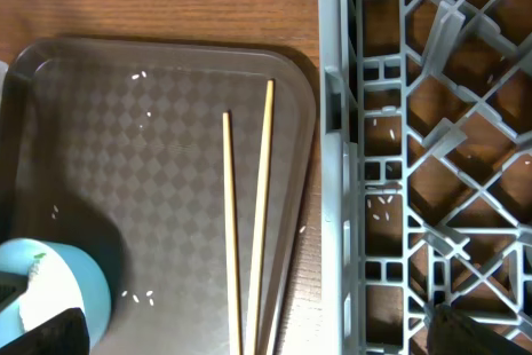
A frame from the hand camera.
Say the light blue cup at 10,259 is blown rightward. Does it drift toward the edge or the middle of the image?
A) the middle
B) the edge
A)
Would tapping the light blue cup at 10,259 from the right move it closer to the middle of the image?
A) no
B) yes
A)
